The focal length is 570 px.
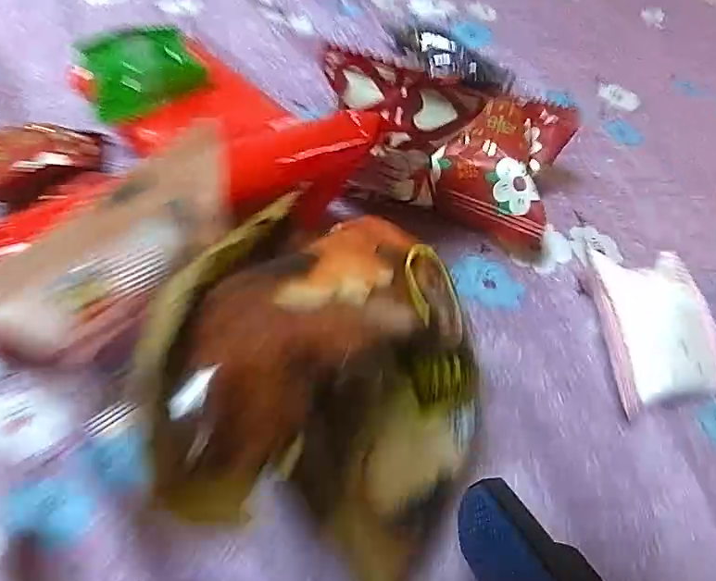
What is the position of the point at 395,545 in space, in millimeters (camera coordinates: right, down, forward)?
(10, 54, 114)

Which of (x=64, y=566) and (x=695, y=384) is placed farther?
(x=695, y=384)

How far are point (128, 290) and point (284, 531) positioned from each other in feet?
0.217

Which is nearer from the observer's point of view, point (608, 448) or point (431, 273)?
point (431, 273)

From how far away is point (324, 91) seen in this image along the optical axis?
237mm

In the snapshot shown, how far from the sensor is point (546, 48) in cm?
30.5

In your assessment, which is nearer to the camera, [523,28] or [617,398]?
[617,398]

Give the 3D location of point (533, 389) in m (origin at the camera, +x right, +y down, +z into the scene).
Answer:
(0.052, 0.027, 0.160)

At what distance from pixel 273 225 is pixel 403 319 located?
0.037 metres

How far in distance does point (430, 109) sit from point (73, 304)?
0.349 ft

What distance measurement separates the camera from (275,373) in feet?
0.337

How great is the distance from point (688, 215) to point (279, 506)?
21.7 cm

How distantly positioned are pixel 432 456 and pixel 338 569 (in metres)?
0.034

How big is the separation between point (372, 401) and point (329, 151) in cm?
6.2

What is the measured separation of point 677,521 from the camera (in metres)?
0.138

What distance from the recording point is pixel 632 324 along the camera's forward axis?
0.161m

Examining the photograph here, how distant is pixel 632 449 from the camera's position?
152 mm

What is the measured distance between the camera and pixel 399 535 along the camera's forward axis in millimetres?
114

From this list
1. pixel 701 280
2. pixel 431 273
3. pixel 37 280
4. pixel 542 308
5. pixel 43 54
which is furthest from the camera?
pixel 43 54

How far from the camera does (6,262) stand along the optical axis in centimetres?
8.6

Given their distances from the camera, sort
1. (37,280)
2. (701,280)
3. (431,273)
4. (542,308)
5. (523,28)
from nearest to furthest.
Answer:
1. (37,280)
2. (431,273)
3. (542,308)
4. (701,280)
5. (523,28)

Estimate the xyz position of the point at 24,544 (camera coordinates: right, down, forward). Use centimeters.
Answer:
(-7.5, 6.1, 10.8)

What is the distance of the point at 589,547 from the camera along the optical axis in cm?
13.1
